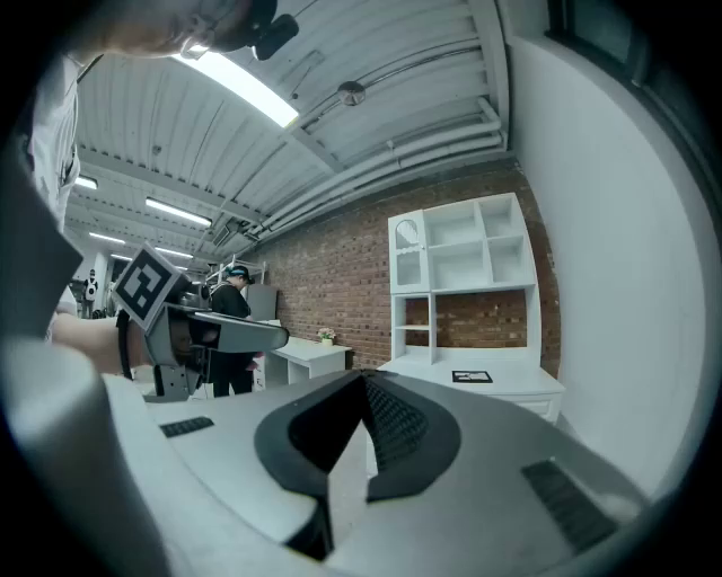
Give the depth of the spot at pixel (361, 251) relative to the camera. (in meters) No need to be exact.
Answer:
1.89 meters.
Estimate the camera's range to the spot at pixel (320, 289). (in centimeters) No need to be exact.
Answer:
215 centimeters.
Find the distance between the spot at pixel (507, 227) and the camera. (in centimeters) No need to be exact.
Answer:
105 centimeters.
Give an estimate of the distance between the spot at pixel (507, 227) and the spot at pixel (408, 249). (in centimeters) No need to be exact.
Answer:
82 centimeters.
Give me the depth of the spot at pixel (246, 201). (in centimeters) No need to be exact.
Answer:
244 centimeters.
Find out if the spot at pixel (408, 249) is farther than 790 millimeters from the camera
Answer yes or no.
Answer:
Yes.
